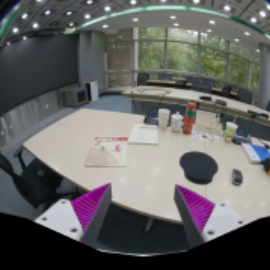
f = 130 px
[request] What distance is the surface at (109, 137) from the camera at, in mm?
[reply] Approximately 850 millimeters
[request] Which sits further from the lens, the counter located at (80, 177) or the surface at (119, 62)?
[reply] The surface at (119, 62)
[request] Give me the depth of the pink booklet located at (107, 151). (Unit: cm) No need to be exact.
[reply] Approximately 72 centimeters
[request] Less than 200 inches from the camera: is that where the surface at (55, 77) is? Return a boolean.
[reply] True
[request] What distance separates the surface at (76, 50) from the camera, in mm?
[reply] Approximately 3699 millimeters
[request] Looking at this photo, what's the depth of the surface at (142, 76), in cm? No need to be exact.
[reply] Approximately 459 centimeters
